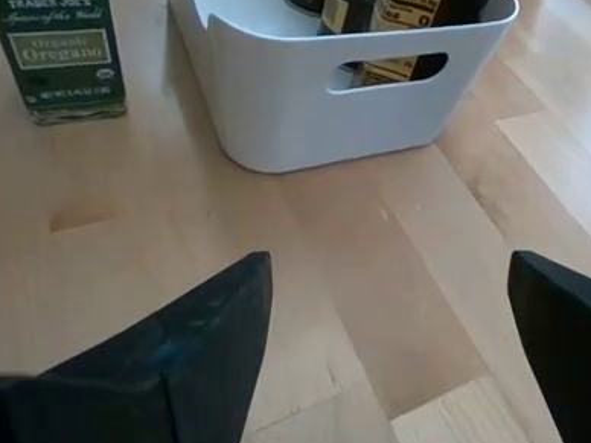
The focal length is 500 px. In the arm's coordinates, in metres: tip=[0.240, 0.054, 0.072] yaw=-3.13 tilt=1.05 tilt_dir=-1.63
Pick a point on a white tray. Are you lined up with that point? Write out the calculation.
White tray: at (297, 122)
Going straight down, the gripper lands at: (349, 400)
Offset right in the picture ≈ -0.028 m
Offset up in the picture ≈ 0.097 m
Picture right, in the arm's axes = (cos(yaw), sin(yaw)) = (cos(-3.13), sin(-3.13)) = (-1.000, -0.012)
Picture up, in the arm's axes = (-sin(yaw), cos(yaw)) = (0.012, -1.000)
Move = offset right · picture right + offset up · picture up = -0.028 · (-1.000, -0.012) + 0.097 · (0.012, -1.000) = (0.029, -0.097) m
Target = tip + move = (0.240, 0.054) + (0.029, -0.097) = (0.269, -0.043) m
Length of the move = √(0.029² + (-0.097)²) = 0.101 m
Lined up (within 0.02 m)? 0.101 ≥ 0.02, so no
